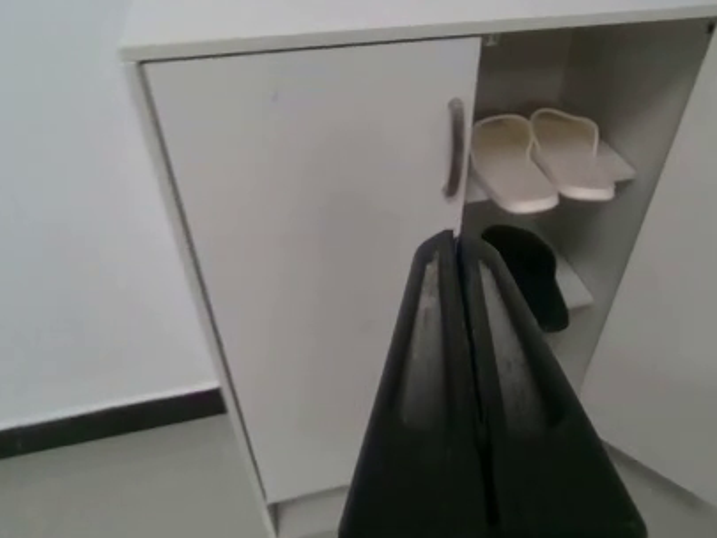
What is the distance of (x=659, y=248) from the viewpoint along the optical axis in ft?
2.029

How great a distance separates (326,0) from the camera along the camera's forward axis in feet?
1.411

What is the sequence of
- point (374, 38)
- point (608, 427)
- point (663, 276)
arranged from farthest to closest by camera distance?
point (608, 427) → point (663, 276) → point (374, 38)

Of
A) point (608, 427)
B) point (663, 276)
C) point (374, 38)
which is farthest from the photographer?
point (608, 427)

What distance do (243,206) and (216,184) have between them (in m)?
0.028

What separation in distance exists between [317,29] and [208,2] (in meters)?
0.093

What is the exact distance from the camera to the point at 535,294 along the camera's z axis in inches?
29.94

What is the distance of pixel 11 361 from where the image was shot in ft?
2.901

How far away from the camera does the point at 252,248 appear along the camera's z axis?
496 mm

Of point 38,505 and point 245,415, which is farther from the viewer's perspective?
point 38,505

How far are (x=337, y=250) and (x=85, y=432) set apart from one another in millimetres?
703

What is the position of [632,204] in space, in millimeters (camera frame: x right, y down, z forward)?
(321, -76, 651)

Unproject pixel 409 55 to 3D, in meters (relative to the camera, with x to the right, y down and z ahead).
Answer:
(0.038, -0.155, 0.420)

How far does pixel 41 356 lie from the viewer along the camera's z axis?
2.915 ft

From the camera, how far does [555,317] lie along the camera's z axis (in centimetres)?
73.8

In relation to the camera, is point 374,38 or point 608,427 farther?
point 608,427

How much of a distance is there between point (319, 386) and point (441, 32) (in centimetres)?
39.1

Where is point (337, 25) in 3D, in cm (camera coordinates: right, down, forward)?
(-1.4, -16.5, 39.7)

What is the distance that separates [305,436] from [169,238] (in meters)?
0.323

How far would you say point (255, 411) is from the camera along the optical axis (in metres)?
0.640

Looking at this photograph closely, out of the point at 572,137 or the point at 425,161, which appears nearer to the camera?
the point at 425,161

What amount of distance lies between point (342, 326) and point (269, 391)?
0.113 metres

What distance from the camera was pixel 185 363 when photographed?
37.89 inches
